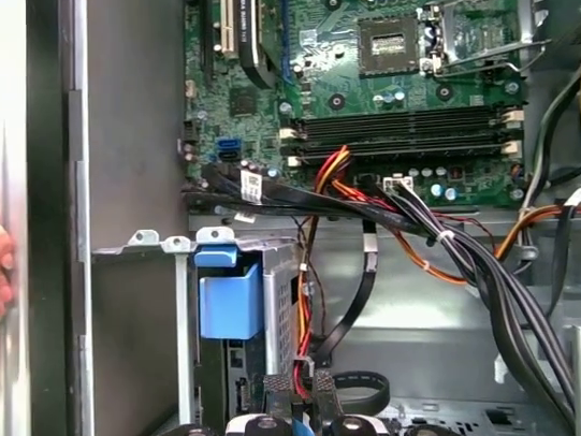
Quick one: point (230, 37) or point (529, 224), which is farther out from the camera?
Point (230, 37).
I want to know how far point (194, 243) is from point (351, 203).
0.104 m.
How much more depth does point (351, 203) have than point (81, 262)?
0.069 m.
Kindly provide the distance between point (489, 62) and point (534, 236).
0.118 m.
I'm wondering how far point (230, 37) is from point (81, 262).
0.208 m.
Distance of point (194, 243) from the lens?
0.185 m.
